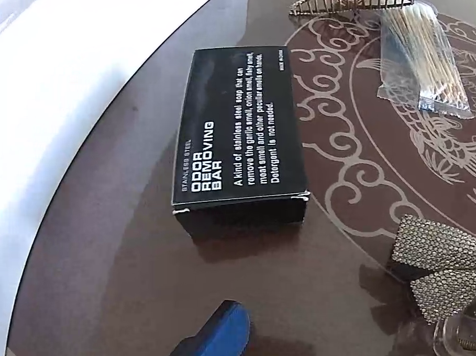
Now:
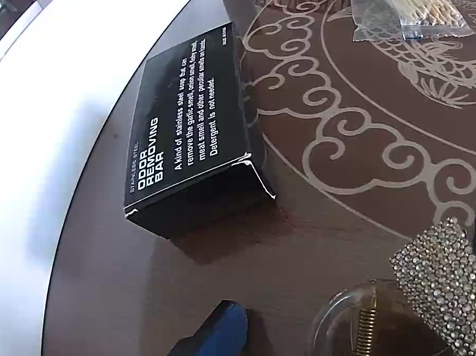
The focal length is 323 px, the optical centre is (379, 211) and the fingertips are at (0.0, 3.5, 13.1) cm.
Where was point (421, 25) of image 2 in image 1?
[434, 100]
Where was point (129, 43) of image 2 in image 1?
[164, 17]
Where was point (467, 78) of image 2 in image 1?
[460, 158]
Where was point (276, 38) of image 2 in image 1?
[309, 68]
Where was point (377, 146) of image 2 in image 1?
[386, 201]
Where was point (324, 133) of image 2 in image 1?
[345, 178]
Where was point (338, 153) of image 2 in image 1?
[355, 199]
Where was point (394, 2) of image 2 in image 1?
[418, 71]
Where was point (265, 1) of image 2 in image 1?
[300, 21]
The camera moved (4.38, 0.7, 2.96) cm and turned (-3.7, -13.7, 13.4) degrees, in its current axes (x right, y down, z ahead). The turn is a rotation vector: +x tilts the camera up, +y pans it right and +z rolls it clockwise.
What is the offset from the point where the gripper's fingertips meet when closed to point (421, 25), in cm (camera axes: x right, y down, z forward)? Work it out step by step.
In image 1: (434, 100)
Lens distortion: noticeable, but triangulation still works here
With the camera's turn undone = (434, 100) rotated by (3.7, 13.7, -13.4) degrees = (487, 48)
Disparity in x = 487 - 421 = 66 px
Pixels from centre = 487 - 379 = 108 px
Depth = (focal length * move right - pixels from centre * move ahead) / disparity = (323 * 4.38 - 108 * 2.96) / 66 = (1414.74 - 319.68) / 66 = 1095.06 / 66 = 16.6 cm
Right of the camera ~ 2.4 cm
Down from the camera ~ -11.0 cm
Offset = (right, down, depth) - fingertips = (2.4, -11.0, 16.6) - (0.0, 3.5, 13.1) = (2.4, -14.5, 3.5) cm
If I closed now, would that point be between the fingertips? no
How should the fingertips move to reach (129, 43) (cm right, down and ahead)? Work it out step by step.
In image 1: (164, 17)
Lens distortion: too large to triangulate
Estimated depth ~ 16.4 cm
Right of the camera ~ -19.1 cm
Down from the camera ~ -12.9 cm
Offset = (right, down, depth) - fingertips = (-19.1, -12.9, 16.4) - (0.0, 3.5, 13.1) = (-19.1, -16.4, 3.3) cm
If I closed now, would that point be between the fingertips? no
